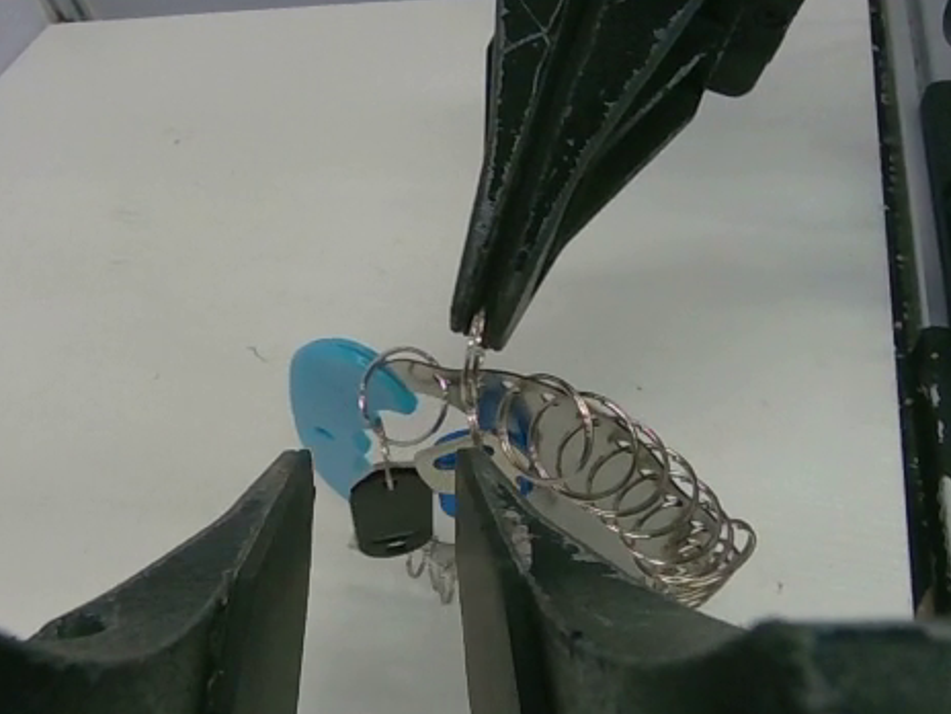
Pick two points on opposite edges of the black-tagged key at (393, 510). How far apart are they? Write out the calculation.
Real size ≈ 1.9 cm
Edge pixels: (351, 510), (431, 510)
Size in the image = 431 − 351 = 80 px
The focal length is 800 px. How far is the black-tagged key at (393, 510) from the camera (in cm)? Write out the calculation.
Depth = focal length × real size ÷ size in the image = 800 × 1.9 ÷ 80 = 19.0 cm
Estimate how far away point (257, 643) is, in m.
0.09
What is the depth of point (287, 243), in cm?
48.7
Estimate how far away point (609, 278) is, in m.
0.41
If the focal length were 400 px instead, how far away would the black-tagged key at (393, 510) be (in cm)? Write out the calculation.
Depth = focal length × real size ÷ size in the image = 400 × 1.9 ÷ 80 = 9.5 cm
